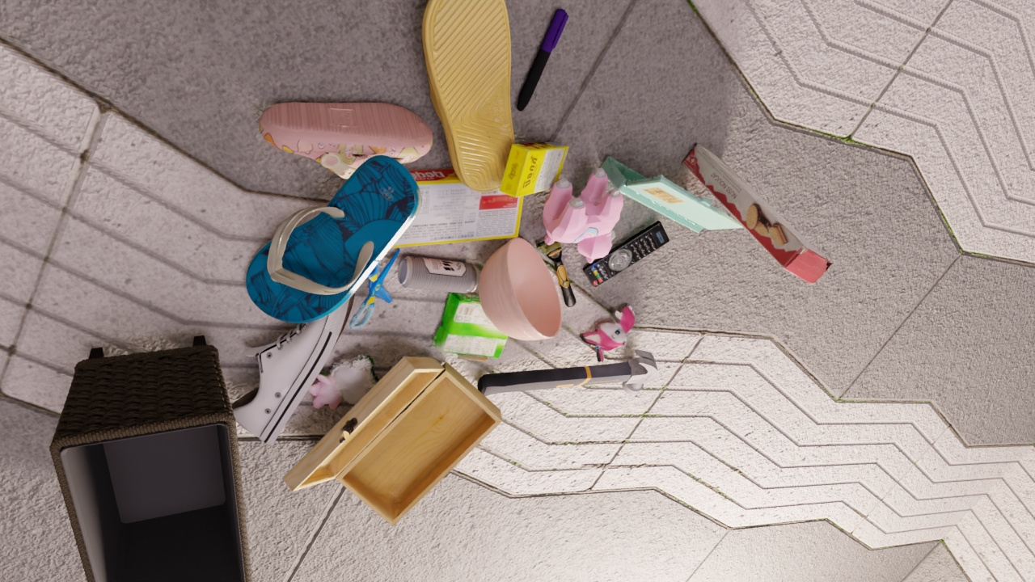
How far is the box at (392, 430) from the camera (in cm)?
111.3
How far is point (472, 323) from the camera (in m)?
1.098
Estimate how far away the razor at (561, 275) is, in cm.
113.2
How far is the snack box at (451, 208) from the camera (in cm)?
98.1
